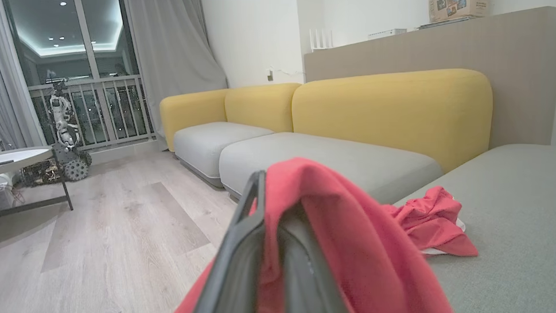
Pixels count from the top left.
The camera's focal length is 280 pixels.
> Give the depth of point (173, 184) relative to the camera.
7.4 feet
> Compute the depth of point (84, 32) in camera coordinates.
10.6 feet
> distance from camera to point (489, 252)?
1.7 feet
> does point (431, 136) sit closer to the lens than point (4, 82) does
yes
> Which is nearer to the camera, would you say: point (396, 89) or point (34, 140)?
point (396, 89)
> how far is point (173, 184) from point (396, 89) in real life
5.8 feet
